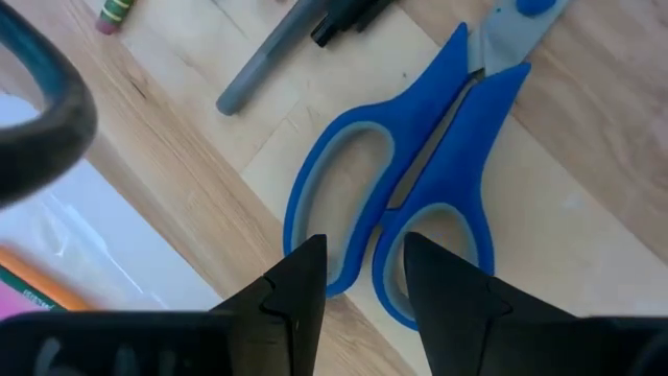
**Question:** Would swinging the camera right bring the orange pencil at pixel (22, 269) closer to the middle of the image?
**Answer:** No.

**Question:** To put the blue scissors at pixel (491, 51) dead centre, is aiming the camera a bit more to the right the correct fix?
**Answer:** Yes.

**Question:** After a horizontal flip of the picture, which one should I tell a viewer is the rightmost, the grey pen at pixel (258, 71) or the orange pencil at pixel (22, 269)?
**Answer:** The orange pencil.

**Question:** If the image were mirrored left-to-right, which side would the blue scissors at pixel (491, 51) be on relative to the grey pen at pixel (258, 71), right or left?
**Answer:** Left.

**Question:** Suppose the photo is turned upside down. Does the orange pencil at pixel (22, 269) end up nearer the bottom than the grey pen at pixel (258, 71)?
**Answer:** No.

